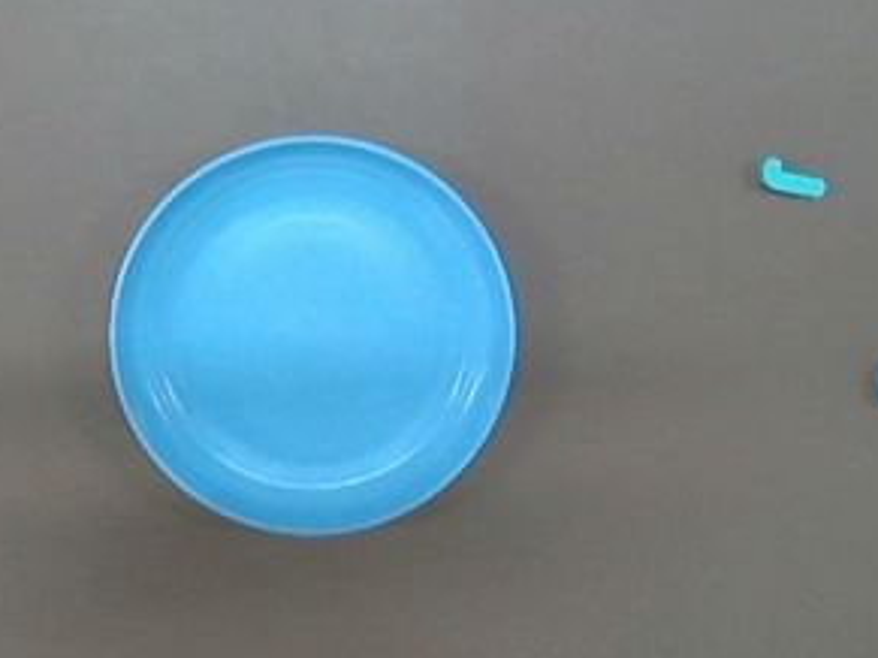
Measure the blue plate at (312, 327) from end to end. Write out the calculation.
Physical size ~ 19.6 cm
Endpoints: (110, 335), (514, 335)
Apparent size = 514 - 110 = 404 px
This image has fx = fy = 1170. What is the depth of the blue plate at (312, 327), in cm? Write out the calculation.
Distance from the camera = focal length * physical size / apparent size = 1170 * 19.6 / 404 = 56.8 cm
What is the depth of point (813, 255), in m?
0.584
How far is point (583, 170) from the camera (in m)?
0.580
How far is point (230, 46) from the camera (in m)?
0.573
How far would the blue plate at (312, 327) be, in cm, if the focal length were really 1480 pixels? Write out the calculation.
Distance from the camera = focal length * physical size / apparent size = 1480 * 19.6 / 404 = 71.8 cm
